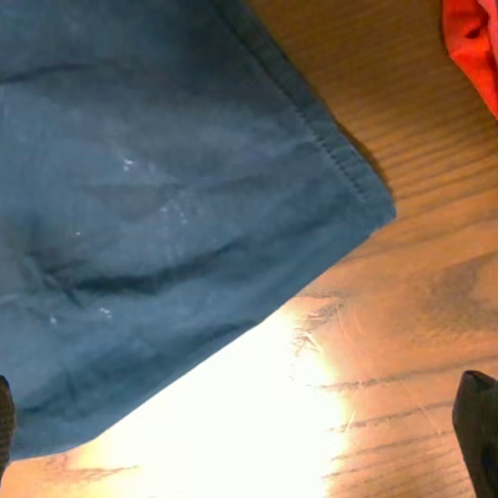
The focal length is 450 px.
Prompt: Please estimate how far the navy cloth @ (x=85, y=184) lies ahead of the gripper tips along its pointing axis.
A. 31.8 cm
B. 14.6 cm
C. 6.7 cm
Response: B. 14.6 cm

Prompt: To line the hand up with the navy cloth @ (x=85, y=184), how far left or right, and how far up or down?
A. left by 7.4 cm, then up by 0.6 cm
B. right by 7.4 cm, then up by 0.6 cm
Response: A. left by 7.4 cm, then up by 0.6 cm

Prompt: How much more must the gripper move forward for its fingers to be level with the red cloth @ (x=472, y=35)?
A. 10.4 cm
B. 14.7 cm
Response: B. 14.7 cm

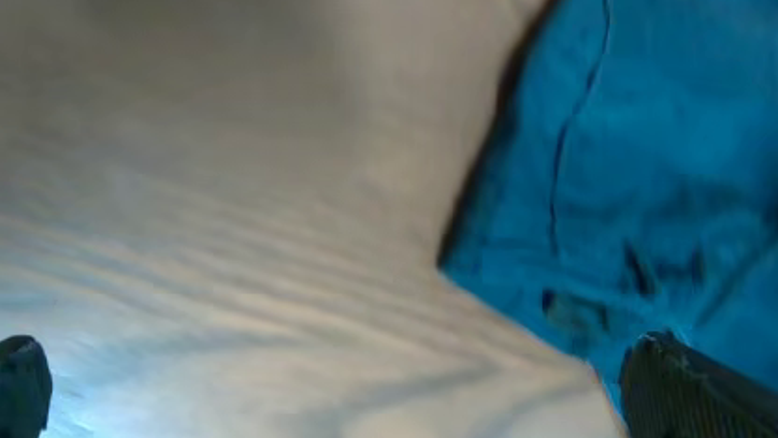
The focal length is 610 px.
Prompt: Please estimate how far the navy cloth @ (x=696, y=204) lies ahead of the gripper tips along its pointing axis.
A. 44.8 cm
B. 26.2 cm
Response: B. 26.2 cm

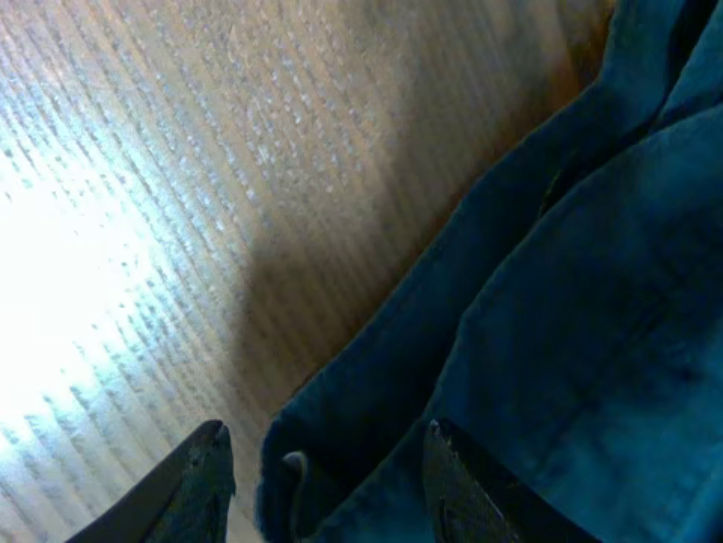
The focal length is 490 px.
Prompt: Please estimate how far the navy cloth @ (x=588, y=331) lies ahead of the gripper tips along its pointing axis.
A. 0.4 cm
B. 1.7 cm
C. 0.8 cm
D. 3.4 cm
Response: D. 3.4 cm

